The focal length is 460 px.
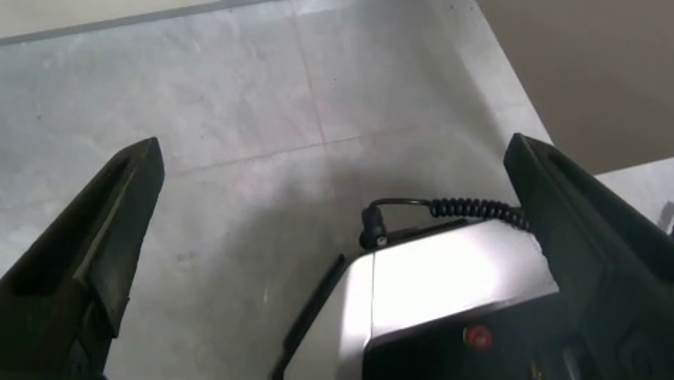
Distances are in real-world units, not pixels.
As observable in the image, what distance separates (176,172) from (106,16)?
0.246 meters

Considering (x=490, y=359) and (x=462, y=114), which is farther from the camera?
(x=462, y=114)

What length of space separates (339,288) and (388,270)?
57 mm

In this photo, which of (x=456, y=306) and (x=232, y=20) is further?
(x=232, y=20)

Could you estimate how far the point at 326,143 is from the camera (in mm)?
771

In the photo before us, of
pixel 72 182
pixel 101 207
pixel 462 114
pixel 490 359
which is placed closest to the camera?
pixel 101 207

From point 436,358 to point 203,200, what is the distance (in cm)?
41.5

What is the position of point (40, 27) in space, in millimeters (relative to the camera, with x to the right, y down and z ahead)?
(-407, -222, 594)

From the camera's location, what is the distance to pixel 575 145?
668 mm

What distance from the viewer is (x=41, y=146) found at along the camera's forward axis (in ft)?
2.241

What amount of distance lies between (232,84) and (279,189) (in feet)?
0.629

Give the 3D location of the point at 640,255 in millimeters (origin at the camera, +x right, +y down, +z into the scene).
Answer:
(57, 12, 91)

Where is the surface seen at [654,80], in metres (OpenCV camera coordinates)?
(0.357, -0.124, 0.542)

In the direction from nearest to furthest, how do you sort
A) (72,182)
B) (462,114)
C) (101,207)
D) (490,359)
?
(101,207)
(490,359)
(72,182)
(462,114)

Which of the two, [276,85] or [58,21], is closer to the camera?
[58,21]

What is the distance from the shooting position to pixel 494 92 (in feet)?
2.768

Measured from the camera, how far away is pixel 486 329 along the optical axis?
1.720 feet

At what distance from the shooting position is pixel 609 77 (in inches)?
23.24

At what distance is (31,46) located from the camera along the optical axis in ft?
2.283

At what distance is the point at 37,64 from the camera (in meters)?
0.694

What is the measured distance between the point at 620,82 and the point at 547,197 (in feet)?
1.873

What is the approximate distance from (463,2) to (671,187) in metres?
0.506

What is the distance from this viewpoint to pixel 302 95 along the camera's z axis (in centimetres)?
77.5
